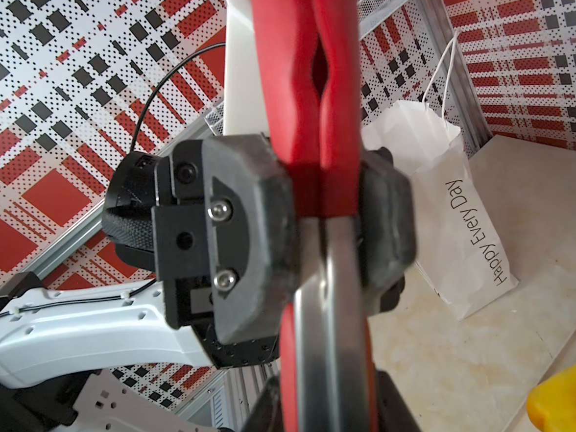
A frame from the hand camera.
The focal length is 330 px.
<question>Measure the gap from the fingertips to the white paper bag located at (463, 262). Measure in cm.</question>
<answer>42.8</answer>
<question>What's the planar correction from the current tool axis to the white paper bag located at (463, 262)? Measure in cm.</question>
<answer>right 19.6, down 18.4</answer>
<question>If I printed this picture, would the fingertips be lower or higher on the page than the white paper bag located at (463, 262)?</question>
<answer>lower</answer>
